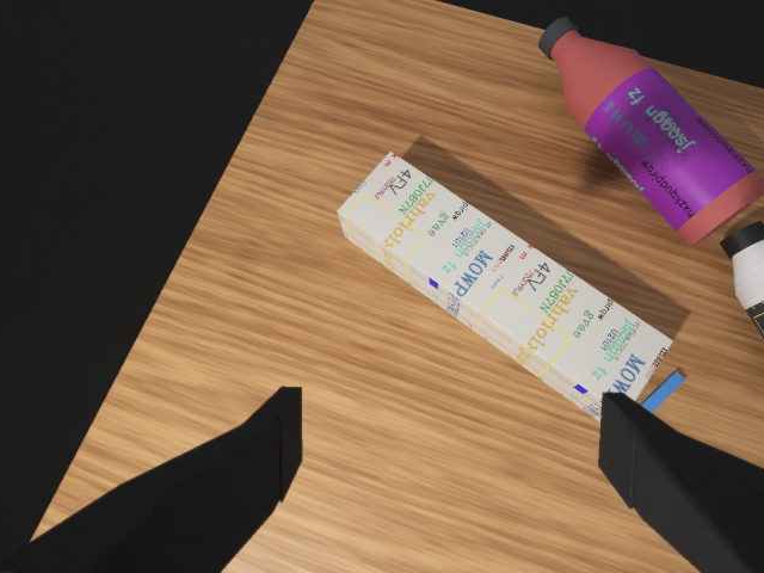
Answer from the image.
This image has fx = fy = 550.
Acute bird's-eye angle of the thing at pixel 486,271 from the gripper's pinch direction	37°
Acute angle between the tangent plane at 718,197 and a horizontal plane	32°
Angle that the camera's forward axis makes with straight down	19°
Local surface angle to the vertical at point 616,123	32°
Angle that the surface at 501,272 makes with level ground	0°
